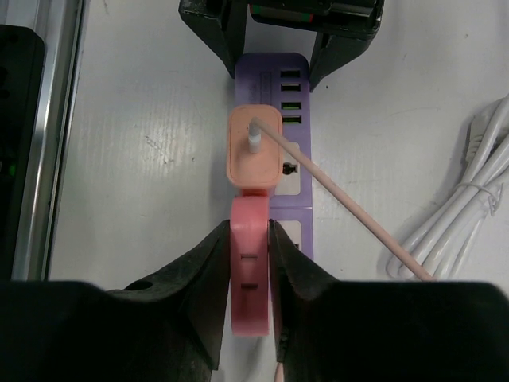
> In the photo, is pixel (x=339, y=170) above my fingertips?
yes
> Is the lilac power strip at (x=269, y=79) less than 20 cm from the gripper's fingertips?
yes
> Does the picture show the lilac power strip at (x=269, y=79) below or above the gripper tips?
above
